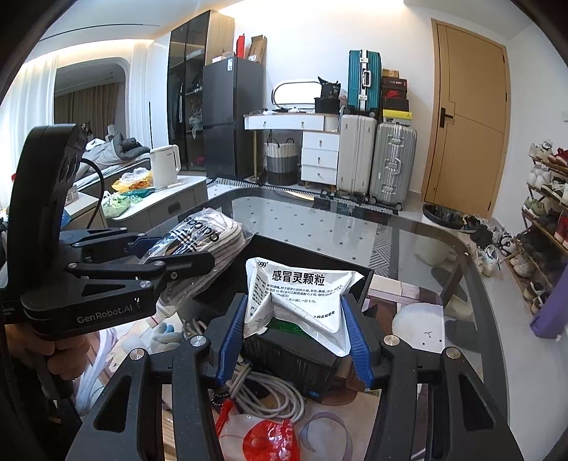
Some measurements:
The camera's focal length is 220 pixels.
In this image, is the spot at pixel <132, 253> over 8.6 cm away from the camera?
yes
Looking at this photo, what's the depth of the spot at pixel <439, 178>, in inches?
Roughly 72.2 in.
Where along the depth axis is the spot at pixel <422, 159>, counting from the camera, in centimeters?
Estimated at 182.9 cm.
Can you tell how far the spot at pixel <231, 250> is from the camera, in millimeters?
174 mm or so.
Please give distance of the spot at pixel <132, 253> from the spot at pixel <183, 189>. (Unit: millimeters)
Around 975 mm.
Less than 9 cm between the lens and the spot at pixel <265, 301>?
no
